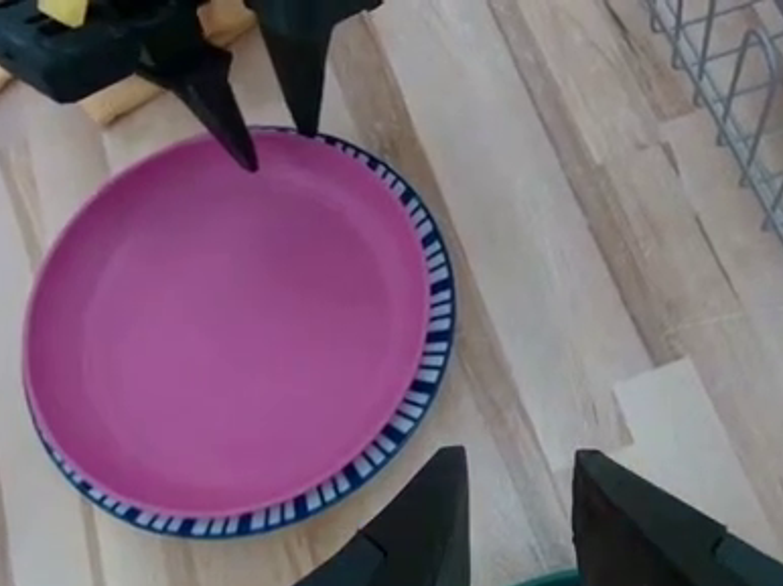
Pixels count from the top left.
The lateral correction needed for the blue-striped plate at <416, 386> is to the left.
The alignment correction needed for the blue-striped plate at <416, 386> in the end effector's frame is 34 mm left and 60 mm down.
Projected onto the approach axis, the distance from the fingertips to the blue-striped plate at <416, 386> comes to 186 mm.
